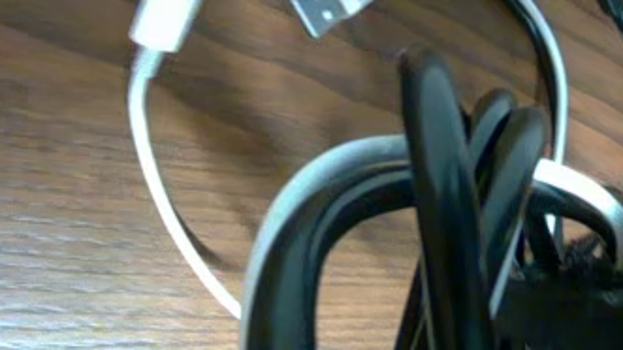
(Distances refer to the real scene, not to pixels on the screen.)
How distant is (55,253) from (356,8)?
0.103 metres

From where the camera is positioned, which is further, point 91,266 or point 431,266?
point 91,266

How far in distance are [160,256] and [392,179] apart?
0.097m

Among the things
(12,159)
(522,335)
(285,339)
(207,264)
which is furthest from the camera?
(207,264)

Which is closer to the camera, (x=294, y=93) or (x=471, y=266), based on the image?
(x=471, y=266)

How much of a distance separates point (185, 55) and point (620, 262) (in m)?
0.114

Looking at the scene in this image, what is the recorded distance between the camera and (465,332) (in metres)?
0.064

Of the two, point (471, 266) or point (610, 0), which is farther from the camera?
point (610, 0)

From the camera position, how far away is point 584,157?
241mm

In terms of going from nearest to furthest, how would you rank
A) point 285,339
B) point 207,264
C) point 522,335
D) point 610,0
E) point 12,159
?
point 285,339
point 522,335
point 12,159
point 207,264
point 610,0

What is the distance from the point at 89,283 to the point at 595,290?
116 mm

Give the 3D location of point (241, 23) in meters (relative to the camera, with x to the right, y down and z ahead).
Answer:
(-0.018, -0.039, 0.169)

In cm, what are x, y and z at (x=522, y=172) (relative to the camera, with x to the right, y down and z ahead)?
(2.7, 0.0, 7.7)

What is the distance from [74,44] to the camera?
15.0cm

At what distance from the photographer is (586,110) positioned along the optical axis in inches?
9.43

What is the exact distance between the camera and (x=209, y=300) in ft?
0.553

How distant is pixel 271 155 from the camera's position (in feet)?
0.574

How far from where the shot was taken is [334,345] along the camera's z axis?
7.43 inches

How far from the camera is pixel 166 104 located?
16.1 centimetres

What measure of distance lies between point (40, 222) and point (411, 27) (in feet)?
0.390

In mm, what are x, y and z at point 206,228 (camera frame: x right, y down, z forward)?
(-27, 15, 167)

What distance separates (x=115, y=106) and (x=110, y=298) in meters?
0.047

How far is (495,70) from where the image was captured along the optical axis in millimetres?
213
